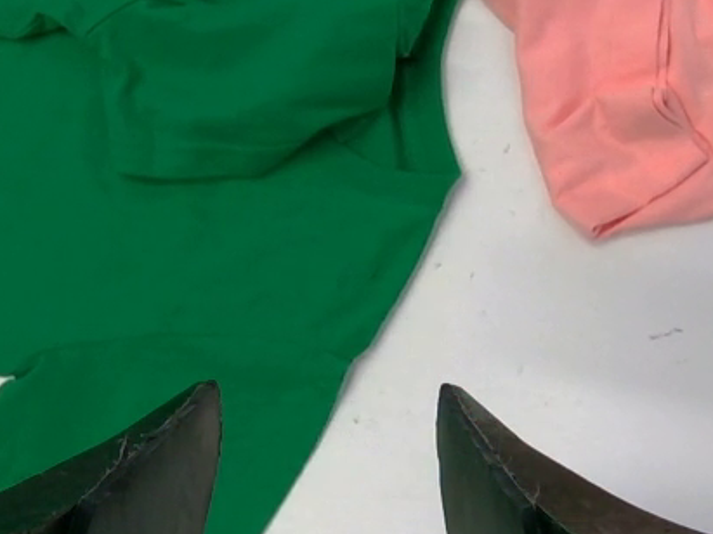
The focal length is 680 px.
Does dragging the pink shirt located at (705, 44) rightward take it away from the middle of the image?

yes

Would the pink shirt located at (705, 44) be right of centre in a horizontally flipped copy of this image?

no

